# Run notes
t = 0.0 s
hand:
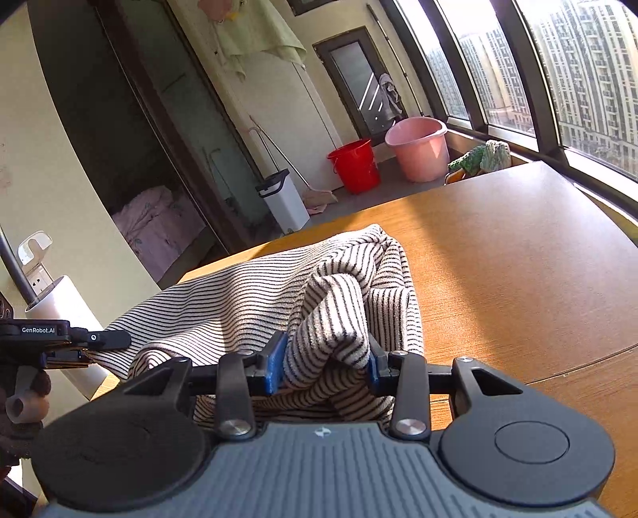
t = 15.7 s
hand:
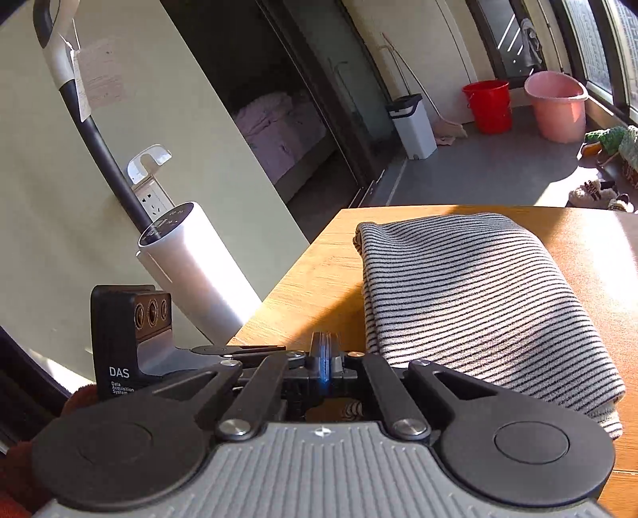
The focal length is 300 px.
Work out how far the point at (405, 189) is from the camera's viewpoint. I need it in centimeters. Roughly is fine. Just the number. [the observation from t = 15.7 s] 155
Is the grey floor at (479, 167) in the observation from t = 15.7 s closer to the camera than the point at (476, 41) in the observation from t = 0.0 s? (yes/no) no
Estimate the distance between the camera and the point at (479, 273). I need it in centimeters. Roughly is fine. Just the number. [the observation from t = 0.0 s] 19
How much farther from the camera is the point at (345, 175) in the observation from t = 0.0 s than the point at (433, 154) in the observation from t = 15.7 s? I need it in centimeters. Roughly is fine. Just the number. 33
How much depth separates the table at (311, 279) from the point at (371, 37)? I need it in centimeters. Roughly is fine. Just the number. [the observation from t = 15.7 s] 127
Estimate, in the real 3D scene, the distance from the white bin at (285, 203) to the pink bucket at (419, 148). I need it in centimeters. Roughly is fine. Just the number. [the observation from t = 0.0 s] 92
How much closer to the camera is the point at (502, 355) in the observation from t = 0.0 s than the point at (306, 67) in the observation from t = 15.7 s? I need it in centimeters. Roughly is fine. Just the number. 109
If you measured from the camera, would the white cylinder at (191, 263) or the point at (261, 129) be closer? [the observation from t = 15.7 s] white cylinder at (191, 263)
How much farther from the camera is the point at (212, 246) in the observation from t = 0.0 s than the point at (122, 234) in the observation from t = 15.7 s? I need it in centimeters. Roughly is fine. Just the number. 193
